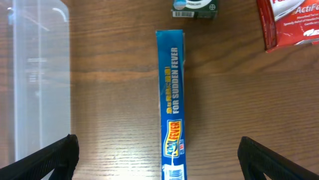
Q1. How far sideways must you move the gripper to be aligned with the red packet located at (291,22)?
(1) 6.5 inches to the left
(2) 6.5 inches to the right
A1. 2

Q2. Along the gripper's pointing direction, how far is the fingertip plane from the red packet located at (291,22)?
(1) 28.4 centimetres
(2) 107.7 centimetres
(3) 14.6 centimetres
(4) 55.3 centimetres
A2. 3

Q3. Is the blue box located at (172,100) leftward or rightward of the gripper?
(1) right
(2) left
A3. 1

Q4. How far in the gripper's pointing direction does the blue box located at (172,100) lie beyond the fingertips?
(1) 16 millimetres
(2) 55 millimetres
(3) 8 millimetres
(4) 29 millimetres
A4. 2

